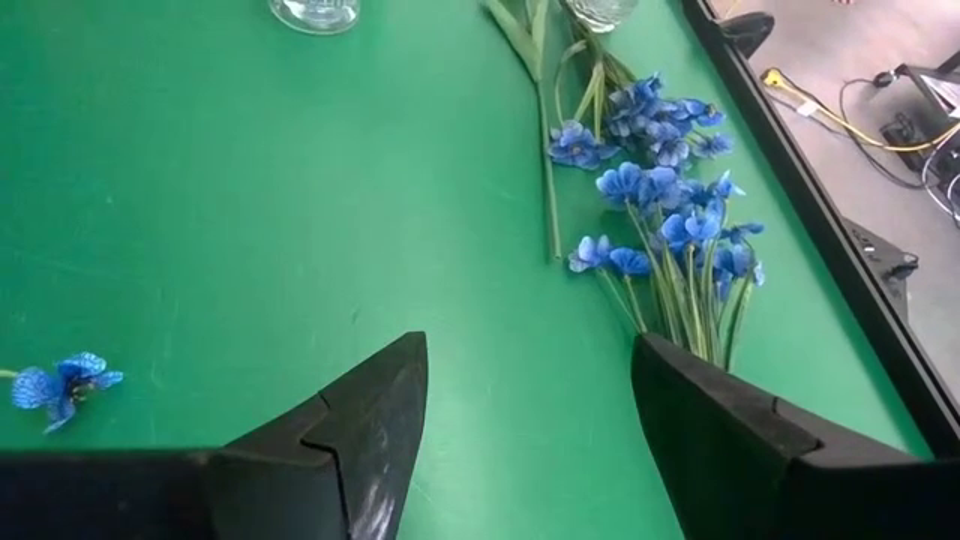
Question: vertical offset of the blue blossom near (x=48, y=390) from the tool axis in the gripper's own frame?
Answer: Down 2.3 inches.

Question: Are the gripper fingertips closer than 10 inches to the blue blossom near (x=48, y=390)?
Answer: Yes.

